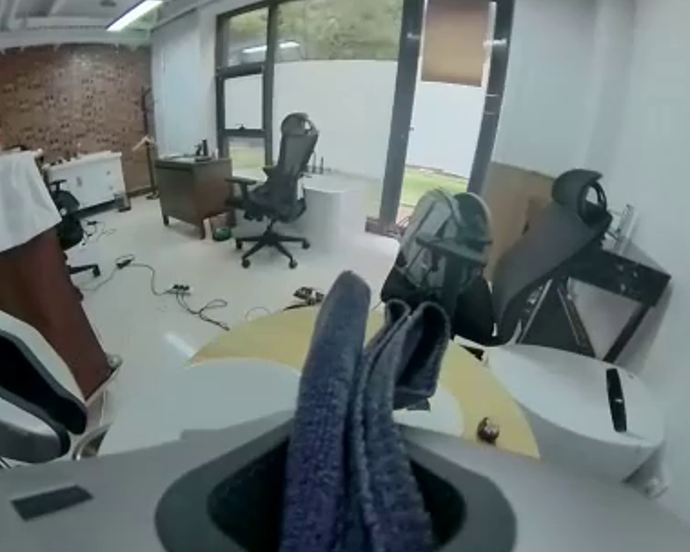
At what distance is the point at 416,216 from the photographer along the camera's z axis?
1.053 m

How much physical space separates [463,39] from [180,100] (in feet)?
11.708

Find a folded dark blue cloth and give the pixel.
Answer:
[345, 507]

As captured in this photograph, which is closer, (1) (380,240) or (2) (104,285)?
(2) (104,285)

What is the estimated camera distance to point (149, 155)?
3526mm

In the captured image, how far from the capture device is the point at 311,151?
196.1cm

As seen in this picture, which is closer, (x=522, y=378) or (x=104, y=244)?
(x=522, y=378)

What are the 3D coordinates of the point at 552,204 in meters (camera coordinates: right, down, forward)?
(0.907, -0.310, 1.010)

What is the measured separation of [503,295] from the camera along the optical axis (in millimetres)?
974

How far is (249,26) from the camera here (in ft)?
8.299

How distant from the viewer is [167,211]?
8.453 feet

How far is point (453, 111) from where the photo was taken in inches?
85.69

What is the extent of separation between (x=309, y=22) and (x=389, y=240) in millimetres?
2565

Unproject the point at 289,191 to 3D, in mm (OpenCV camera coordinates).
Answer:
(-405, -620, 1928)

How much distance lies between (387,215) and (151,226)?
264.5 centimetres

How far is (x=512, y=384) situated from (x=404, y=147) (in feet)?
7.732

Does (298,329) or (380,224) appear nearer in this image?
(298,329)

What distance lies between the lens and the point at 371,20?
2.062 m
